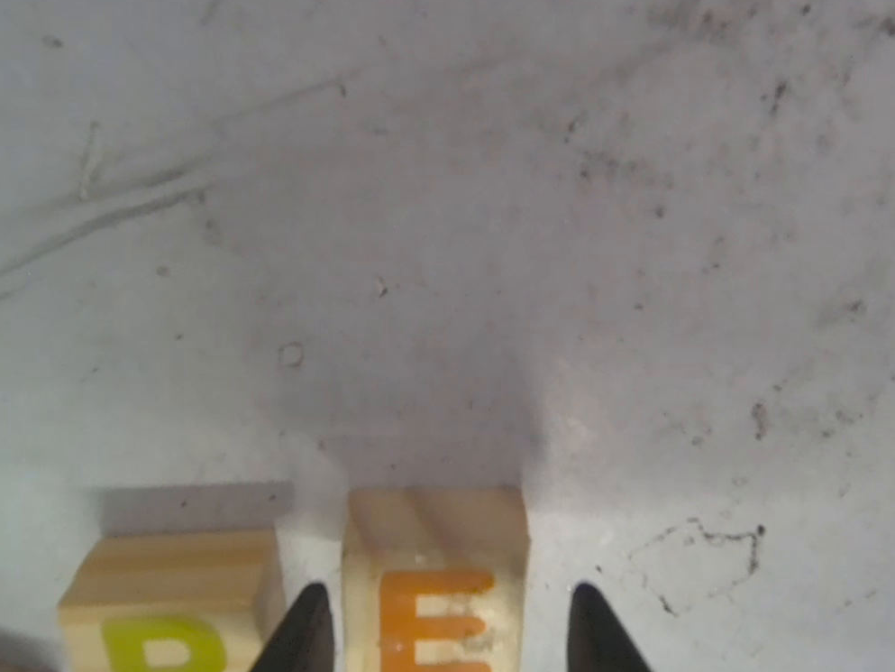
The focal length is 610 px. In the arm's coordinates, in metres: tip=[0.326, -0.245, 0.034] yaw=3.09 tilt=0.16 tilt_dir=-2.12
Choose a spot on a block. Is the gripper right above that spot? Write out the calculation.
Block: at (433, 559)
Going straight down, the gripper lands at: (458, 614)
Offset right in the picture ≈ -0.004 m
Offset up in the picture ≈ 0.011 m
Picture right, in the arm's axes = (cos(yaw), sin(yaw)) = (cos(3.09), sin(3.09)) = (-0.999, 0.052)
Picture up, in the arm's axes = (-sin(yaw), cos(yaw)) = (-0.052, -0.999)
Move = offset right × picture right + offset up × picture up = -0.004 × (-0.999, 0.052) + 0.011 × (-0.052, -0.999) = (0.003, -0.011) m
Target = tip + move = (0.326, -0.245) + (0.003, -0.011) = (0.329, -0.256) m
Length of the move = √(0.003² + (-0.011)²) = 0.011 m
Lined up (within 0.02 m)? 0.011 < 0.02, so yes
